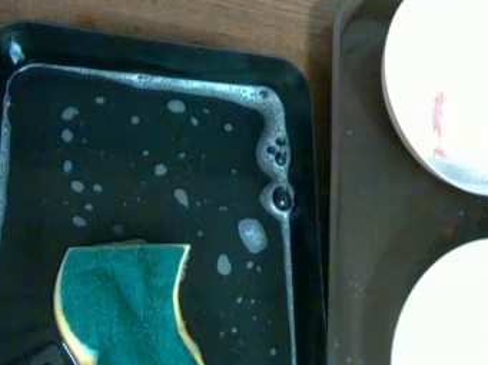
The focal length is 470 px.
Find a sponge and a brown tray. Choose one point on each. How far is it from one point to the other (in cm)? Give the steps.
Sponge: pixel (133, 349), depth ≈ 25.2 cm
Brown tray: pixel (404, 216), depth ≈ 35.9 cm
Offset in the image plane ≈ 18.4 cm
Depth offset = 35.9 - 25.2 = 10.7 cm
Total distance = √(offset in the image plane² + depth offset²) = √(18.4² + 10.7²) = 21.3 cm
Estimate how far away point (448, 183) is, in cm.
38.2
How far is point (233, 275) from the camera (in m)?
0.297
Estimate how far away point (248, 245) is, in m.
0.305
